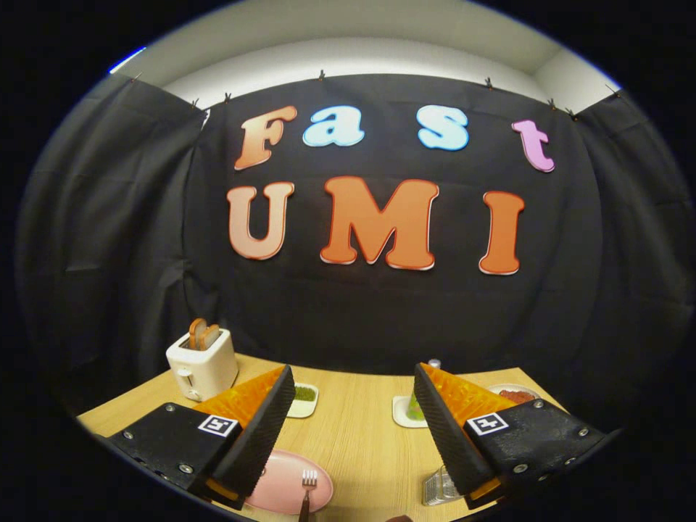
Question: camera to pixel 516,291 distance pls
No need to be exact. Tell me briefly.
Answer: Along the camera's viewing axis, pixel 516,291 is 65 cm out.

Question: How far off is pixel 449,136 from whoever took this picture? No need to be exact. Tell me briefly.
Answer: Looking through the camera, pixel 449,136 is about 65 cm away.

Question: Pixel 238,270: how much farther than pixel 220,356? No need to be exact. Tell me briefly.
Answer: The difference in camera distance, pixel 238,270 minus pixel 220,356, is 37 cm.

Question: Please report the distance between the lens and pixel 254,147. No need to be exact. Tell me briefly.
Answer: Relative to the camera, pixel 254,147 sits at a depth of 80 cm.

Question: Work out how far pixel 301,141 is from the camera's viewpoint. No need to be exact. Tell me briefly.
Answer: Measured from the camera, pixel 301,141 is 76 cm away.

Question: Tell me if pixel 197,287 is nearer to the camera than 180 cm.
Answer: yep

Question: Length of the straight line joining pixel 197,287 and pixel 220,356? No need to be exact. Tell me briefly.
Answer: Straight-line distance, pixel 197,287 to pixel 220,356: 55 cm.

